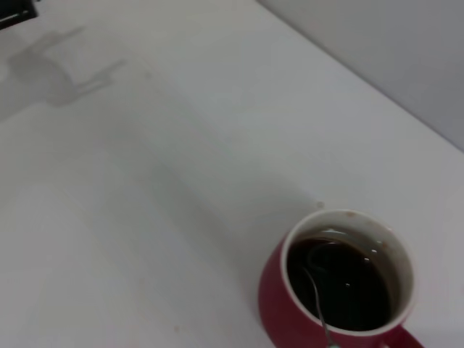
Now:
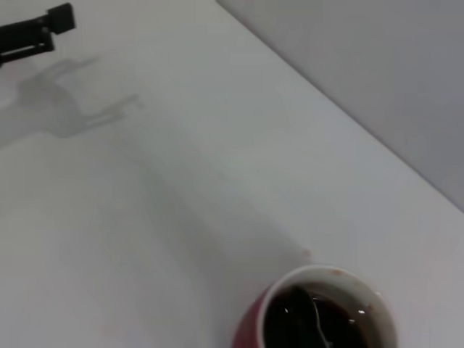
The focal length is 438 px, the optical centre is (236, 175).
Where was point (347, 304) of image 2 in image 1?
[361, 245]
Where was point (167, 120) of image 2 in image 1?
[162, 85]
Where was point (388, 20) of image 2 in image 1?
out of view
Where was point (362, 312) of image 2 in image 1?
[377, 250]
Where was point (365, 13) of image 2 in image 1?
out of view
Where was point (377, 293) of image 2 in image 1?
[391, 229]
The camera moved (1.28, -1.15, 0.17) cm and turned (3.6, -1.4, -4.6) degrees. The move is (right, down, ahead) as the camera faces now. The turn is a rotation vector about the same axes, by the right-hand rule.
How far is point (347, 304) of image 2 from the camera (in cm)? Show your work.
Match in image 1: (361, 245)
Lens distortion: small
Corrected for the turn = (361, 245) rotated by (-3.6, 1.4, 4.6) degrees = (367, 285)
Shift in x = 367 - 347 = 20 px
Pixels from centre = 367 - 236 = 131 px
Depth = (focal length × move right - pixels from centre × move ahead) / shift = (438 × 1.28 - 131 × 0.17) / 20 = (560.64 - 22.27) / 20 = 538.37 / 20 = 26.9 cm
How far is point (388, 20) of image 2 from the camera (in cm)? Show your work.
Match in image 1: out of view, so can't triangulate
Estimated depth ≈ 36.0 cm
